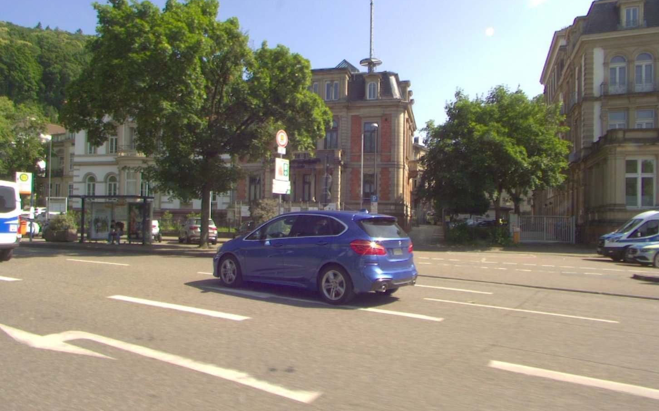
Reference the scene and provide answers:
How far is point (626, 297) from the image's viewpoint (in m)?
9.60

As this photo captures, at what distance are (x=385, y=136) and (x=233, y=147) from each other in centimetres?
1989

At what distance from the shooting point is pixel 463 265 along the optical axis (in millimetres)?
15859

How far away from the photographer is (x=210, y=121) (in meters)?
19.9

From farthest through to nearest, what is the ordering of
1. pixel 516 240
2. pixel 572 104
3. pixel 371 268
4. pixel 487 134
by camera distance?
pixel 572 104 → pixel 516 240 → pixel 487 134 → pixel 371 268

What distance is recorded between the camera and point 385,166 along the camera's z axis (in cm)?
3666

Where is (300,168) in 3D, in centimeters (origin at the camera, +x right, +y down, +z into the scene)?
(-238, -289, 3584)

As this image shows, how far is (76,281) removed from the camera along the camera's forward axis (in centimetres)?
920

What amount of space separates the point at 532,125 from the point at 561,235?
8.85 metres

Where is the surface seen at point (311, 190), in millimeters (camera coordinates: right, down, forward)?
(-1587, -1194, 38044)

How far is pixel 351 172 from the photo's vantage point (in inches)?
1471

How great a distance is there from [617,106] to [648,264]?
18843 mm

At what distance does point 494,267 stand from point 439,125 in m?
17.7

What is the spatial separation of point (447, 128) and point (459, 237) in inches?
280

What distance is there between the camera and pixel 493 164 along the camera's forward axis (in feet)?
88.4

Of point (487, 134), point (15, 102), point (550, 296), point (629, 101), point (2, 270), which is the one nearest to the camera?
point (550, 296)

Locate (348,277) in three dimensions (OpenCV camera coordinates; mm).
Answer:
(312, 1117, 7184)

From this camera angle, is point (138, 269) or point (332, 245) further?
point (138, 269)

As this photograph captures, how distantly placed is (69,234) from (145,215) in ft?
16.6

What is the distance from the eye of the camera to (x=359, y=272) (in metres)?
7.04

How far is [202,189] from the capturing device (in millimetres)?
20077

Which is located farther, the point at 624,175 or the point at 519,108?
the point at 519,108

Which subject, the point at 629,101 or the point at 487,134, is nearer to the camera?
the point at 487,134
